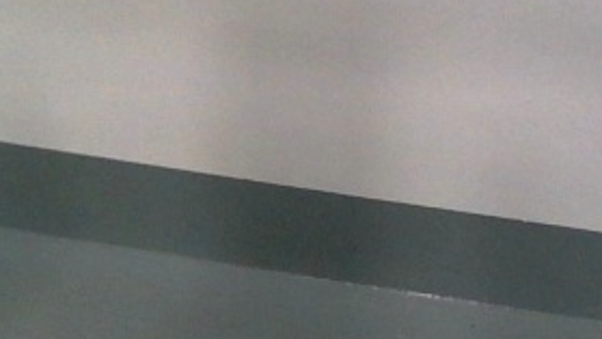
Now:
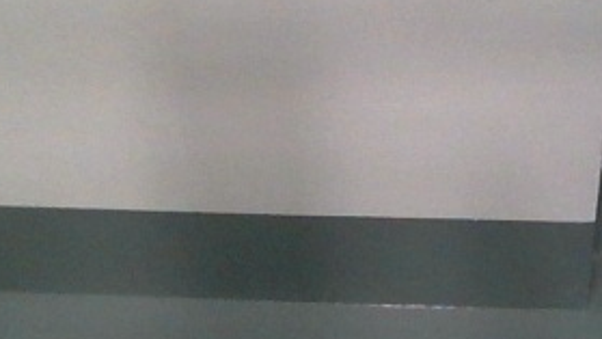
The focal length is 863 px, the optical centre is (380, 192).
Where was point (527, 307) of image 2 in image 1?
[564, 314]
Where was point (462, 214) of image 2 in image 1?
[513, 214]
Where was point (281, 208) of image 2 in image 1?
[332, 186]
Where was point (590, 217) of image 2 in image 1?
out of view
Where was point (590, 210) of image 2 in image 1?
out of view
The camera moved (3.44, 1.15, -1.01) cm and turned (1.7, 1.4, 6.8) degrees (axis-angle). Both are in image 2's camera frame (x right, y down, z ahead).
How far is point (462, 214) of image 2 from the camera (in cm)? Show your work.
Same point in image 1: (513, 214)
Lens distortion: small
Corrected for the turn = (513, 214) rotated by (-1.7, -1.4, -6.8) degrees = (495, 225)
Shift in x = 495 - 462 = 33 px
Pixels from centre = 495 - 380 = 115 px
Depth = (focal length · move right - pixels from centre · move ahead) / shift = (863 · 3.44 - 115 · (-1.01)) / 33 = (2968.72 - (-116.15)) / 33 = 3084.87 / 33 = 93.5 cm
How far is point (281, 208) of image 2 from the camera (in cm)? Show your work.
Same point in image 1: (332, 186)
Lens distortion: small
Corrected for the turn = (332, 186) rotated by (-1.7, -1.4, -6.8) degrees = (312, 219)
Shift in x = 312 - 281 = 31 px
Pixels from centre = 312 - 380 = -68 px
Depth = (focal length · move right - pixels from centre · move ahead) / shift = (863 · 3.44 - (-68) · (-1.01)) / 31 = (2968.72 - 68.68) / 31 = 2900.04 / 31 = 93.5 cm
